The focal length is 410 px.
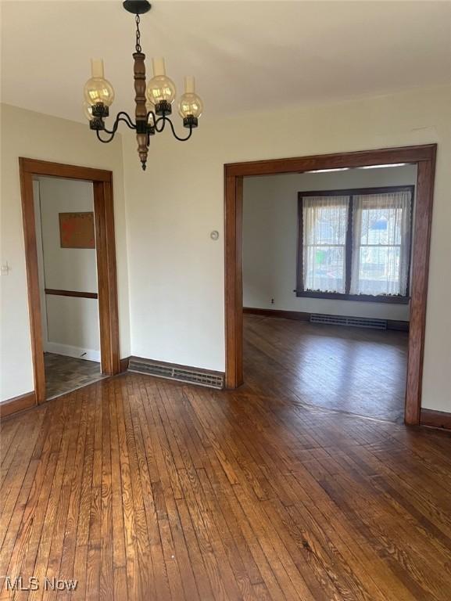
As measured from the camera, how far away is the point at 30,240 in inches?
143

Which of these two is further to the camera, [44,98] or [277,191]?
[277,191]

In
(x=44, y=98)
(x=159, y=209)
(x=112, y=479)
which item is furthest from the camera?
(x=159, y=209)

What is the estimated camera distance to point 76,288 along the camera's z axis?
508 centimetres

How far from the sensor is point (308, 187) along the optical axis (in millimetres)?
7164

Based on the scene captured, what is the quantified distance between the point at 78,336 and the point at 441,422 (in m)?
4.08

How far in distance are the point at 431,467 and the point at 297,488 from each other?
963 millimetres

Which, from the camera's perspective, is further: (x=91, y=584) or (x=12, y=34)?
(x=12, y=34)

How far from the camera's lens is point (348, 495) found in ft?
8.14

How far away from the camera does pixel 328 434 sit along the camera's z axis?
10.6ft

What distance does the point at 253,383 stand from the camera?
4.39 meters

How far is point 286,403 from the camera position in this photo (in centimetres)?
387

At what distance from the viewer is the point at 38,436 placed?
10.6ft

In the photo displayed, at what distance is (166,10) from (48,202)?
146 inches

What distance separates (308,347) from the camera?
5.76 metres

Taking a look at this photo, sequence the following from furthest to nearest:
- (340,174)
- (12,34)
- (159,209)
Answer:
(340,174)
(159,209)
(12,34)

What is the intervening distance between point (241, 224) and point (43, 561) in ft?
10.1

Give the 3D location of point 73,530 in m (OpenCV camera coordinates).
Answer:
(-0.82, 1.24, 2.20)

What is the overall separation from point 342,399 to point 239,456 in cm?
143

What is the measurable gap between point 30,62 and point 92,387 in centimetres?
295

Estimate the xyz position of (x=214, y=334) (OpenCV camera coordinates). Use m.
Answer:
(-0.11, 0.35, 4.29)

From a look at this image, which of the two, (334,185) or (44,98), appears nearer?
(44,98)

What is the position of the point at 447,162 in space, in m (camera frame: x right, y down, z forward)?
(1.65, -1.03, 3.06)
